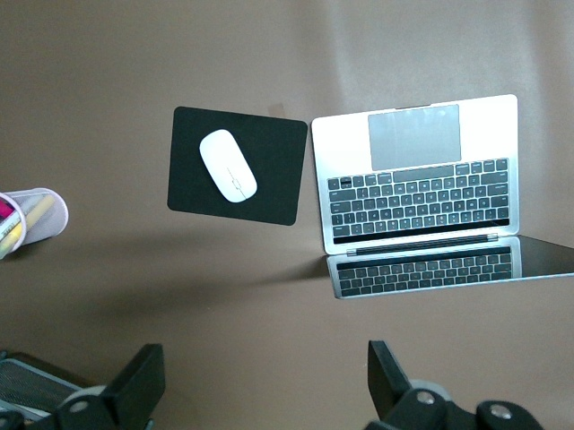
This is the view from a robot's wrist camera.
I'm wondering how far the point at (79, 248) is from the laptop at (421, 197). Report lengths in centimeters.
Approximately 55.7cm.
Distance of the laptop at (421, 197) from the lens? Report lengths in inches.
Roughly 20.9in.
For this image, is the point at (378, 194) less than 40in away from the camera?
yep
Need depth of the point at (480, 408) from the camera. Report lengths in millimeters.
Somewhere near 97mm.
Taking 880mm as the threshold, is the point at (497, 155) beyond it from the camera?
nope
